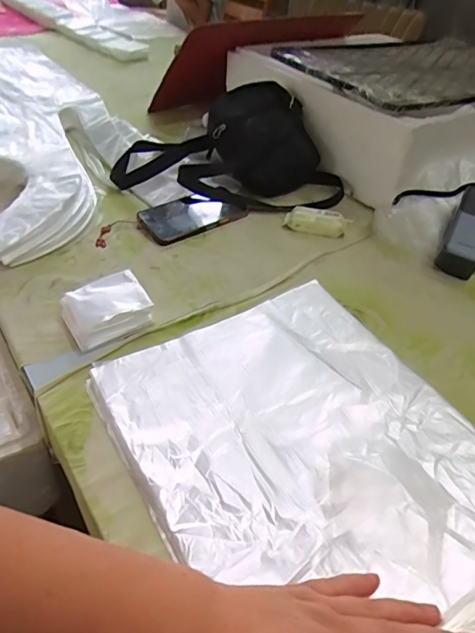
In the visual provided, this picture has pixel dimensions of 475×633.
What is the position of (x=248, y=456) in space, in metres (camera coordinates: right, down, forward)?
(0.010, 0.128, 0.429)

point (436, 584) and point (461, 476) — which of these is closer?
point (436, 584)

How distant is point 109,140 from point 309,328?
0.56 metres

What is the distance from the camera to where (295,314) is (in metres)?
0.57

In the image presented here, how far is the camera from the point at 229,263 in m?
0.66

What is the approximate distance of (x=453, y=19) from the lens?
1869 mm

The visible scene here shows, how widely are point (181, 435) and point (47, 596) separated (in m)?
0.19

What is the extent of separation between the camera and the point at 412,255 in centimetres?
67.7

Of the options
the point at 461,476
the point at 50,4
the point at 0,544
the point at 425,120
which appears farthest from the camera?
the point at 50,4

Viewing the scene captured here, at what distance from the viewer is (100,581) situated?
274 mm

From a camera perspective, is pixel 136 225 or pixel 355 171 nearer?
pixel 136 225

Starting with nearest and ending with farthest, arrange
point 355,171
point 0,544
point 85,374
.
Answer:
point 0,544 → point 85,374 → point 355,171

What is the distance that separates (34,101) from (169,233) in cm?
52.4

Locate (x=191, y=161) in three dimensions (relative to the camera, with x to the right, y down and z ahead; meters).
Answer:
(-0.076, -0.260, 0.785)

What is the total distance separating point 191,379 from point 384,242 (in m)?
0.37

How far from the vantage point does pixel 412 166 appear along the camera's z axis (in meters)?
0.71

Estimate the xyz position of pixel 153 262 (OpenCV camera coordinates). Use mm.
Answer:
(-115, -74, 642)

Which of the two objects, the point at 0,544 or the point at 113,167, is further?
the point at 113,167

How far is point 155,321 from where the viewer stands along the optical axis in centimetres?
55.2

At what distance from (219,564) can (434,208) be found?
59.7cm

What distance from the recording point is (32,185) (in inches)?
27.24

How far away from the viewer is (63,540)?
287mm

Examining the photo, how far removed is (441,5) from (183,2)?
1.03 metres
